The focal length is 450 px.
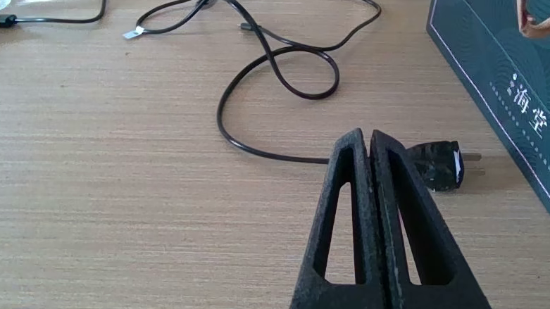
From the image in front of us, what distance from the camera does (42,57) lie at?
0.413 metres

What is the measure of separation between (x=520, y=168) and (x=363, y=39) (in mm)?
178

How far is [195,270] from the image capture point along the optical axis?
258 millimetres

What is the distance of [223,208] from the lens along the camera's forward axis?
28.5 cm

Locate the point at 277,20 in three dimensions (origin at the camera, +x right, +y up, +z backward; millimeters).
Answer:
(3, 125, -429)

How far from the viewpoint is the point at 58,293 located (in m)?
0.257

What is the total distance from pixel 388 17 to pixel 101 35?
0.854 feet

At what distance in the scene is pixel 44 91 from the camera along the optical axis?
38.1cm

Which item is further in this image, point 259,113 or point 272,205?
point 259,113

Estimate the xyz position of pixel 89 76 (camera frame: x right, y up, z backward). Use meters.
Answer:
(-0.148, 0.063, -0.389)

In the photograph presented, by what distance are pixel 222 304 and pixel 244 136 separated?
0.410 feet

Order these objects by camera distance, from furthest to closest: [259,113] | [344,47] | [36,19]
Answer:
[36,19], [344,47], [259,113]

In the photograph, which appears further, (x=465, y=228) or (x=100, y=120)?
(x=100, y=120)

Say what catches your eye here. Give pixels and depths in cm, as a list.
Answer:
- chunky black plug (441, 165): 27.1 cm

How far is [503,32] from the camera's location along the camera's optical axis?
0.274 m

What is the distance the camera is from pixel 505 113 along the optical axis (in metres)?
0.289

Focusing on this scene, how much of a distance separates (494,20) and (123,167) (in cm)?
26.2

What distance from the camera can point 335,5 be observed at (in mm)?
442
